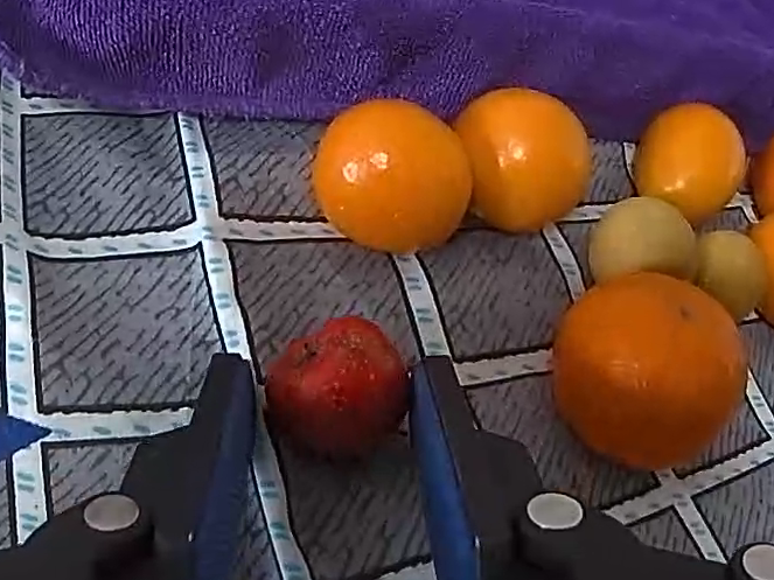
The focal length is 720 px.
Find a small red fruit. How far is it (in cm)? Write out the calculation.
Pixel: (339, 385)
Endpoints: (279, 432), (399, 352)
Size in the image = √((399 - 279)² + (432 - 352)²) = 144 px
Actual size ≈ 2.4 cm
Distance from the camera = focal length × actual size / size in the image = 720 × 2.4 / 144 = 12.0 cm
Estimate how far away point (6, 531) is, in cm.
9.5
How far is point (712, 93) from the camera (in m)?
0.19
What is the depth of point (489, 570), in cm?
7.0
